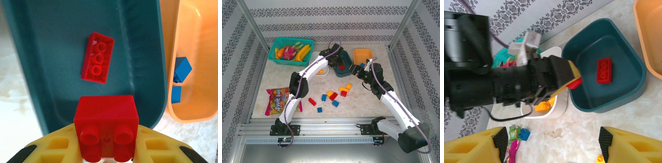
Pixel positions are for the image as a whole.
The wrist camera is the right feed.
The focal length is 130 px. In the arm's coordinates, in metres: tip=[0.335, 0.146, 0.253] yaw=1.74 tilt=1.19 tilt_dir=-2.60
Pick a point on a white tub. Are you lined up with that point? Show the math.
White tub: pixel (559, 107)
Spot straight below the gripper: (643, 155)
Offset right in the image: about -0.155 m
Offset up in the image: about 0.129 m
Image right, in the arm's axes = (cos(yaw), sin(yaw)) = (cos(1.74), sin(1.74)) = (-0.168, 0.986)
Image up, in the arm's axes = (-sin(yaw), cos(yaw)) = (-0.986, -0.168)
Move = offset right * image right + offset up * image up = -0.155 * (-0.168, 0.986) + 0.129 * (-0.986, -0.168) = (-0.101, -0.175) m
Goal = tip + move = (0.335, 0.146) + (-0.101, -0.175) = (0.234, -0.029) m
Length of the move = sqrt((-0.101)^2 + (-0.175)^2) = 0.202 m
Lined up (within 0.02 m)? 0.202 >= 0.02, so no
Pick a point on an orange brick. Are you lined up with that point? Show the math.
Orange brick: pixel (544, 105)
Spot straight below the gripper: (643, 155)
Offset right in the image: about -0.227 m
Offset up in the image: about 0.156 m
Image right, in the arm's axes = (cos(yaw), sin(yaw)) = (cos(1.74), sin(1.74)) = (-0.168, 0.986)
Image up, in the arm's axes = (-sin(yaw), cos(yaw)) = (-0.986, -0.168)
Move = offset right * image right + offset up * image up = -0.227 * (-0.168, 0.986) + 0.156 * (-0.986, -0.168) = (-0.116, -0.250) m
Goal = tip + move = (0.335, 0.146) + (-0.116, -0.250) = (0.219, -0.104) m
Length of the move = sqrt((-0.116)^2 + (-0.250)^2) = 0.276 m
Lined up (within 0.02 m)? 0.276 >= 0.02, so no
